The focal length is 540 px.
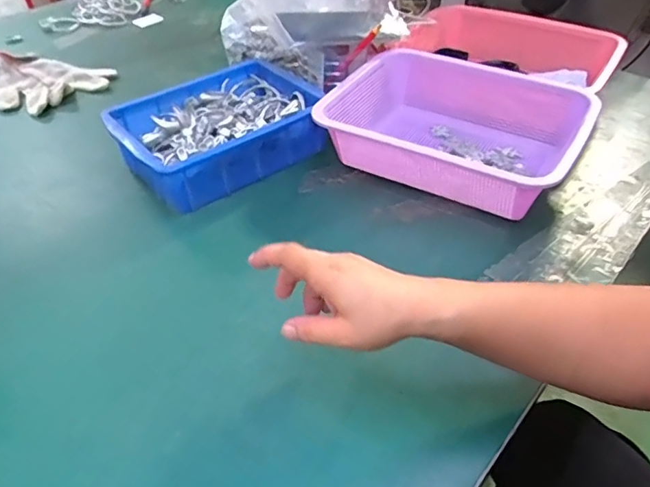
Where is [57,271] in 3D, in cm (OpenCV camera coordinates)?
(-28.4, 3.0, 58.9)

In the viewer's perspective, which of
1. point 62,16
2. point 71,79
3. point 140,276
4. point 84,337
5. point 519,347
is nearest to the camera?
point 519,347

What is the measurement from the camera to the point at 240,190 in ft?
2.230

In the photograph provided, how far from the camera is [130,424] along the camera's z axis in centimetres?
44.0

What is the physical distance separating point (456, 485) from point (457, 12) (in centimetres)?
72.9

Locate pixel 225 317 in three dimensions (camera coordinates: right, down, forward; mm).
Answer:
(-92, 69, 509)

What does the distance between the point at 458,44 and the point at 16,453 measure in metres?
0.816

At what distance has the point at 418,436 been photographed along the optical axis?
42.7cm

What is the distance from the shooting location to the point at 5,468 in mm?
420

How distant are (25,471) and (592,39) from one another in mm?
887

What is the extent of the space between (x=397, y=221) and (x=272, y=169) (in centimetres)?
18.0

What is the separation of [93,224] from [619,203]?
0.620m

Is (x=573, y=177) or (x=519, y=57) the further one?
(x=519, y=57)

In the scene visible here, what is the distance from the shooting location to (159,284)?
553 millimetres

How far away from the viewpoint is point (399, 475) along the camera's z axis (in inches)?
15.81

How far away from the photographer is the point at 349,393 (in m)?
0.454

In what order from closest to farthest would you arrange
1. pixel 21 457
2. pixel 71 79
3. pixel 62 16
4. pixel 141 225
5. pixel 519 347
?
pixel 519 347 < pixel 21 457 < pixel 141 225 < pixel 71 79 < pixel 62 16

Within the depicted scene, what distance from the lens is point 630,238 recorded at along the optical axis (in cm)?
58.4

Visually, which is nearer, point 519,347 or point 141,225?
point 519,347

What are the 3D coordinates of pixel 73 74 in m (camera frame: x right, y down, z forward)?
(-0.407, -0.274, 0.895)

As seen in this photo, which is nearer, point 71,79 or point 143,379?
point 143,379

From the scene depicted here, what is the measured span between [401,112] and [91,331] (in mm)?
502

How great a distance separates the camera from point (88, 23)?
1051 millimetres
